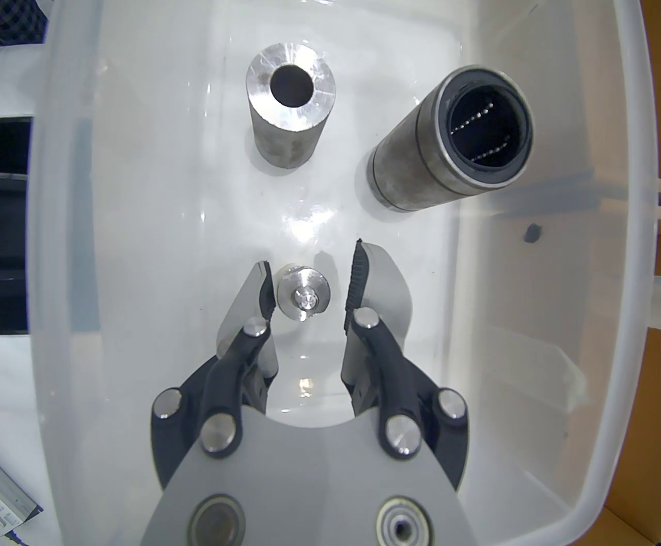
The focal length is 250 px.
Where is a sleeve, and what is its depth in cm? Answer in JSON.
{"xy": [289, 114], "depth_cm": 10.2}
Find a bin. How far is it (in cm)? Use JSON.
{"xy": [77, 259], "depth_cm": 13.6}
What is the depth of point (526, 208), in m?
0.124
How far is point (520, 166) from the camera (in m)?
0.099
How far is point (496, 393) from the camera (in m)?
0.143
